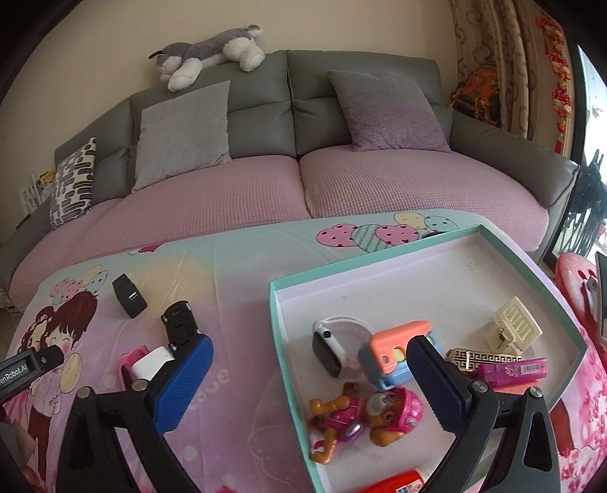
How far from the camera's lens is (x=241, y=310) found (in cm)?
23.9

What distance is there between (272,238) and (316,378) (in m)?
0.21

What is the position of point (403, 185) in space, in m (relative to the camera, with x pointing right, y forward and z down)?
(0.208, 0.455, -0.179)

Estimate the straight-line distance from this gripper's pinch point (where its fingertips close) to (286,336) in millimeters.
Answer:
87

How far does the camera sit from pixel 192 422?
150mm

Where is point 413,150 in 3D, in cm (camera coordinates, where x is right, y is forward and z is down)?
(36.8, 68.1, -41.0)

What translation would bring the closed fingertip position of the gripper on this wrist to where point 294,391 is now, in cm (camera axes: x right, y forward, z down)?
(-1.1, 3.6, 6.0)

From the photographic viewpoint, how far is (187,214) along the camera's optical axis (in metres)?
0.45

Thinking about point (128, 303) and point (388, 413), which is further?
point (128, 303)

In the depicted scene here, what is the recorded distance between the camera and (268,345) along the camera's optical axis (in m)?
0.21

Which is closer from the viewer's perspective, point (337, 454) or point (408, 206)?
point (337, 454)

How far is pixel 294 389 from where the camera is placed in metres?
0.17

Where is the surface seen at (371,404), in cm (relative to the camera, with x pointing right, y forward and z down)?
(4.1, 12.8, 8.8)

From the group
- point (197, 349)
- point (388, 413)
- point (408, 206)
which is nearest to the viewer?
point (197, 349)

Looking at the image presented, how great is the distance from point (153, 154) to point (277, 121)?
0.49 meters

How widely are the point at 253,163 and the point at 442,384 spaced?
0.77m

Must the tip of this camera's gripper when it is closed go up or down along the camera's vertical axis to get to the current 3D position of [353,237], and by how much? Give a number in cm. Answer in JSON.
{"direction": "up", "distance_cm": 7.8}

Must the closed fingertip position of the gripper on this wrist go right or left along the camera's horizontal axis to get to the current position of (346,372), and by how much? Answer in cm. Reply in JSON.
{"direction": "right", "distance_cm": 2.8}

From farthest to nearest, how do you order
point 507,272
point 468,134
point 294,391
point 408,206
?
point 468,134 → point 408,206 → point 507,272 → point 294,391

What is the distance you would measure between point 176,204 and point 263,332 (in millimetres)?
440

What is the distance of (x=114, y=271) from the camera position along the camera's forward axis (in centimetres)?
31.0

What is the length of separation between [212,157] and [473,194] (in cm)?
79.2

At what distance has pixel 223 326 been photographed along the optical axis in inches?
8.85

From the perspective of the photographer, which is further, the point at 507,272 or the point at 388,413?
the point at 507,272

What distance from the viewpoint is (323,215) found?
447mm

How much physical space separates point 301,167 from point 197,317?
0.66m

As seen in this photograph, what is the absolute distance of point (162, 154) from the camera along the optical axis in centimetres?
63.8
